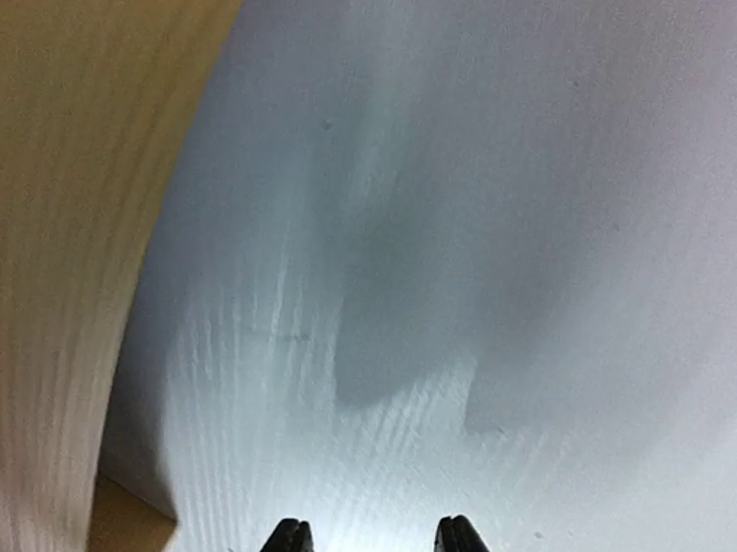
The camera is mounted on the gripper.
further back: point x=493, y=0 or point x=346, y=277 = Point x=346, y=277.
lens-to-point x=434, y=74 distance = 8.2 centimeters.
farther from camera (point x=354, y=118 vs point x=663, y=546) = Point x=663, y=546.
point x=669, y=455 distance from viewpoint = 9.8 centimeters.
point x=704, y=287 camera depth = 8.4 centimeters.
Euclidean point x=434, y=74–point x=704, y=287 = 6.7 centimeters.
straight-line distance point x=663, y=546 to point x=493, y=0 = 14.2 centimeters.
